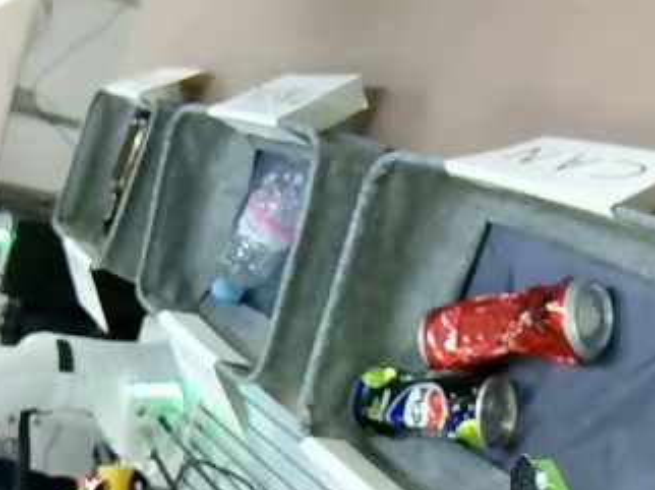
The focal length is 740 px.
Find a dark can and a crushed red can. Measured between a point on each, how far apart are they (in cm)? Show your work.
Dark can: pixel (458, 407), depth ≈ 48.5 cm
Crushed red can: pixel (558, 322), depth ≈ 43.4 cm
Gap across the image ≈ 7.7 cm
Depth gap = 48.5 - 43.4 = 5.1 cm
Total distance = √(gap across the image² + depth gap²) = √(7.7² + 5.1²) = 9.2 cm
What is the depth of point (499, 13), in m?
0.554
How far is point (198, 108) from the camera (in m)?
0.732
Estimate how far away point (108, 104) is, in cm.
104.9
